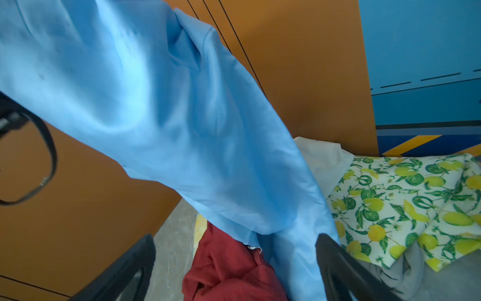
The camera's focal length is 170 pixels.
Question: Pushing it toward the image centre, which direction does the pastel floral cloth @ (398, 201) go: left or right?
Answer: left

Question: If the left and right halves of the photo were swapped, would the part of the pastel floral cloth @ (398, 201) end up in the right half?
Answer: no

